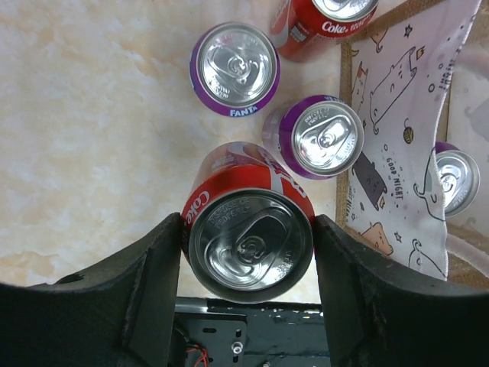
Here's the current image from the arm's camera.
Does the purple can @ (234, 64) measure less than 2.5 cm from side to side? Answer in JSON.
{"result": false}

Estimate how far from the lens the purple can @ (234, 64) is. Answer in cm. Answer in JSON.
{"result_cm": 20.0}

